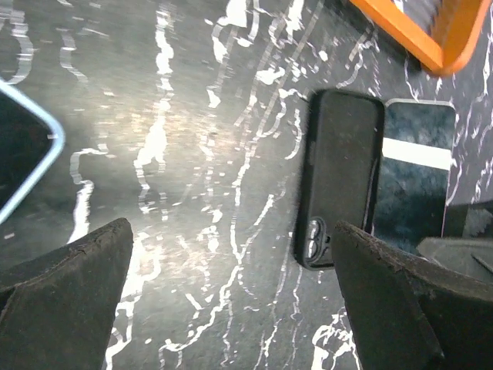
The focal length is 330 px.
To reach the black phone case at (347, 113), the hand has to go right.
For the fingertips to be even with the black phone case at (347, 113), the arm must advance 14.6 cm.
